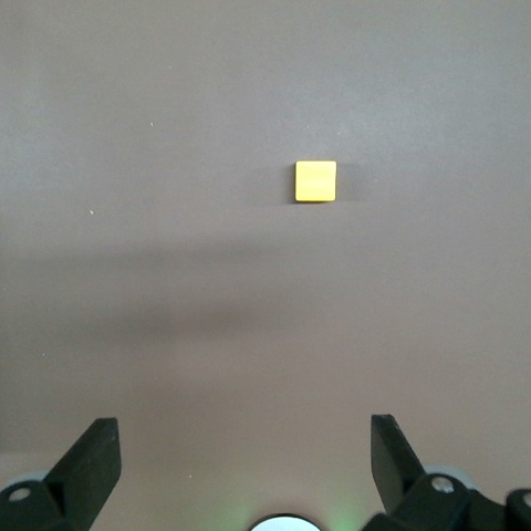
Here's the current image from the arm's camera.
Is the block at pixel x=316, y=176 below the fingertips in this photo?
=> No.
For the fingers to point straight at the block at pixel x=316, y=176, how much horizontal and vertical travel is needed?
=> Right 6.9 cm / up 12.9 cm.
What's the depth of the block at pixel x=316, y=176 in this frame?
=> 53.9 cm.
